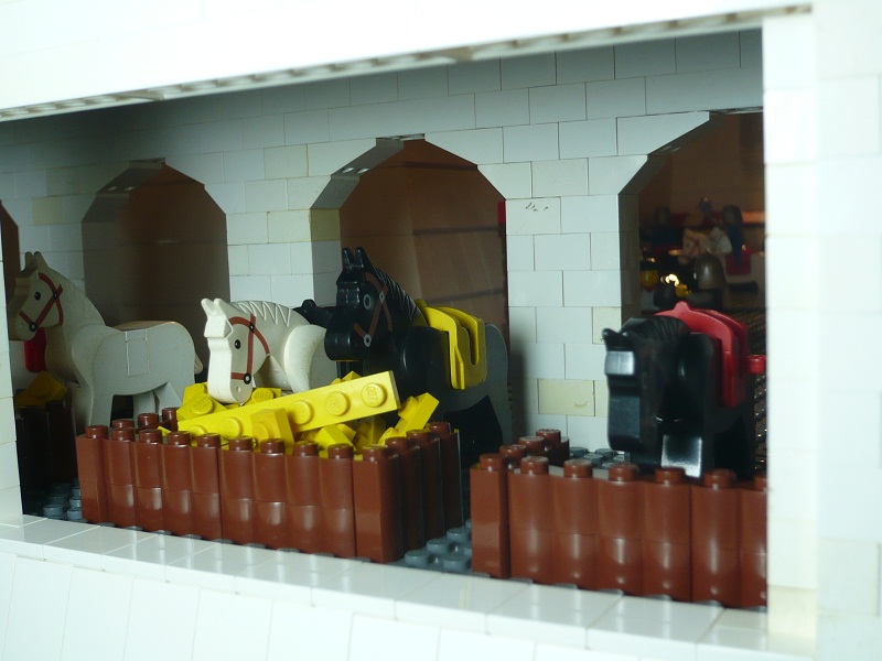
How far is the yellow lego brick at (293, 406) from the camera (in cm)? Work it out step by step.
Opposite edges: (176, 417), (399, 402)
Actual size ≈ 4.7 cm
Size in the image = √((399 − 176)² + (417 − 402)²) = 224 px
Focal length ≈ 1090 px
Distance = focal length × actual size / size in the image = 1090 × 4.7 / 224 = 22.9 cm
